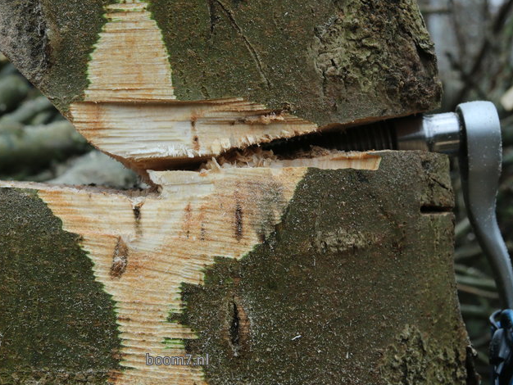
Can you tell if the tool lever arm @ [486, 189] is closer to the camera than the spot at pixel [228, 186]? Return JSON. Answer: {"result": false}
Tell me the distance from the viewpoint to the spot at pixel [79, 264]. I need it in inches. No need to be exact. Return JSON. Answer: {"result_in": 25}
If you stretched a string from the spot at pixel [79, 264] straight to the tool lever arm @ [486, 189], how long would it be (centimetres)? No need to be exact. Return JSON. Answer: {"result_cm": 35}
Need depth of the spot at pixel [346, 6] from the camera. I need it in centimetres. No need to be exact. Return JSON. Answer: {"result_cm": 68}
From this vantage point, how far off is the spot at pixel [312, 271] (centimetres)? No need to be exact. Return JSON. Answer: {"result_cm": 65}
